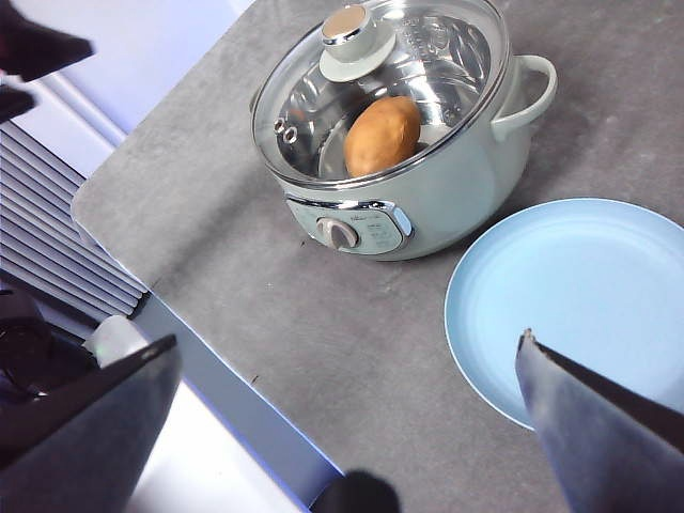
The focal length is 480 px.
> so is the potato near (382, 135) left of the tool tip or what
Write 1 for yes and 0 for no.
0
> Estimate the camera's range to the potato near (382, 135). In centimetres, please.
44.2 cm
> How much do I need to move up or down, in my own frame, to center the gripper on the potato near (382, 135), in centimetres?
up 1.5 cm
